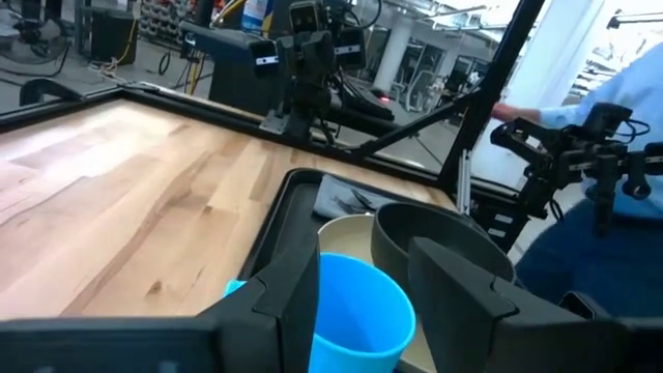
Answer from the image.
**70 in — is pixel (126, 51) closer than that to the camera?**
no

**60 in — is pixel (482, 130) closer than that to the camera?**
yes

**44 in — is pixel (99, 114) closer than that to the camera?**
yes

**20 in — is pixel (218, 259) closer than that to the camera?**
yes

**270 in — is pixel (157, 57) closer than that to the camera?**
yes

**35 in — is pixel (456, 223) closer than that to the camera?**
yes

